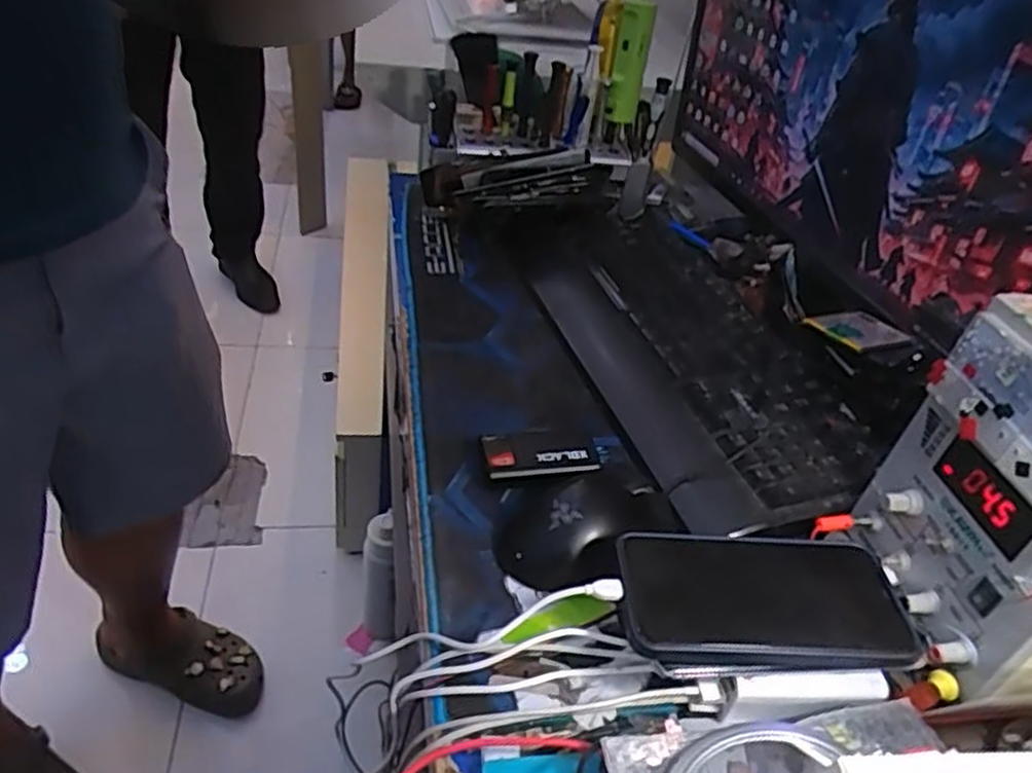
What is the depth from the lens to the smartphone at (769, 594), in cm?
43.0
